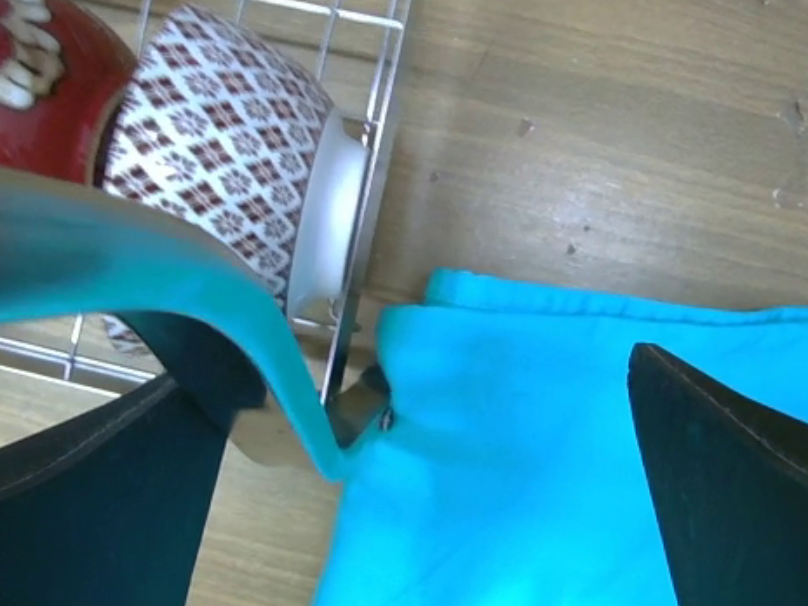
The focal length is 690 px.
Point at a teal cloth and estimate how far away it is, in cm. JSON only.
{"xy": [498, 552], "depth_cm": 28.2}
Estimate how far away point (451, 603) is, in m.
0.280
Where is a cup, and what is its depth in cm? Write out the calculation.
Position in the image: (228, 140)
Opposite edges: (133, 80), (352, 229)
Size in the image = √((352 - 133)² + (229 - 80)²) = 265 px
Actual size ≈ 7.3 cm
Depth = focal length · actual size / size in the image = 690 · 7.3 / 265 = 19.0 cm
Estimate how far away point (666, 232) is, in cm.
31.1
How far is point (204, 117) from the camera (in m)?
0.185
